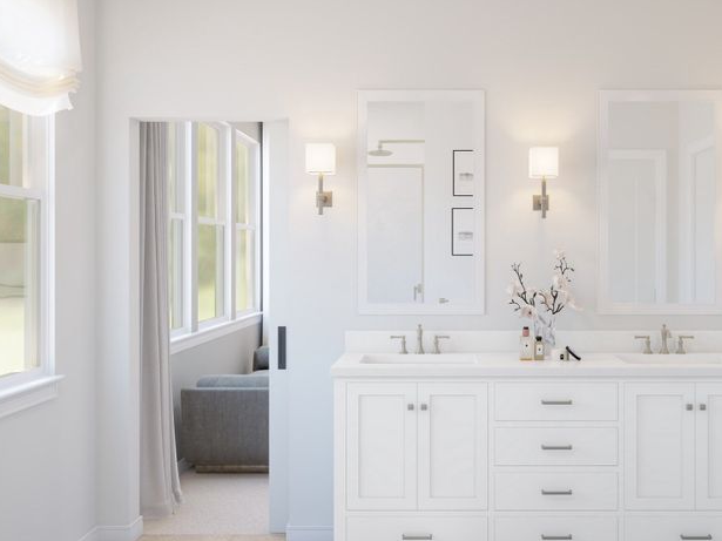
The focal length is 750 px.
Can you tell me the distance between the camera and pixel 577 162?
11.8ft

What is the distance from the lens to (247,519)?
4086mm

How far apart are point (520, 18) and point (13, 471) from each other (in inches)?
118

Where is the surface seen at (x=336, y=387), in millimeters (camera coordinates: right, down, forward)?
(-100, 500, 3221)

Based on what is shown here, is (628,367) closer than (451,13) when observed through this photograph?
Yes

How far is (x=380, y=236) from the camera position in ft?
12.1

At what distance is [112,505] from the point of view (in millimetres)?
3844

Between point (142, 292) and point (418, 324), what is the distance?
162 cm

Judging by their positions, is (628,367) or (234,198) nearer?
(628,367)

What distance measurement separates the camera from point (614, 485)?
3082 mm

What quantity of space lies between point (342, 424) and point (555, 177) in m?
1.55

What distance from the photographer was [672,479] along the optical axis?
3052 mm

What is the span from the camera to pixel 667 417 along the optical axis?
121 inches

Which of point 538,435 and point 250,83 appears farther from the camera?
point 250,83

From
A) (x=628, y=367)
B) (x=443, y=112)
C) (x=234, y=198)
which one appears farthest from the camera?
(x=234, y=198)

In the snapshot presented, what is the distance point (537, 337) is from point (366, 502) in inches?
41.4

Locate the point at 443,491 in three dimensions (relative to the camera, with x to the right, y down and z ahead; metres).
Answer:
(0.35, 0.94, 3.17)

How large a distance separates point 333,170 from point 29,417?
65.5 inches

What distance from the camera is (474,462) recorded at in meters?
3.16

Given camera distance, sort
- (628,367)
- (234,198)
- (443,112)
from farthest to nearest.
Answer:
(234,198), (443,112), (628,367)

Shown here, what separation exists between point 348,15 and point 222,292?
10.4 feet

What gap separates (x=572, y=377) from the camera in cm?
313

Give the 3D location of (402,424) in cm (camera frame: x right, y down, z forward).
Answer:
(18, 65, 318)
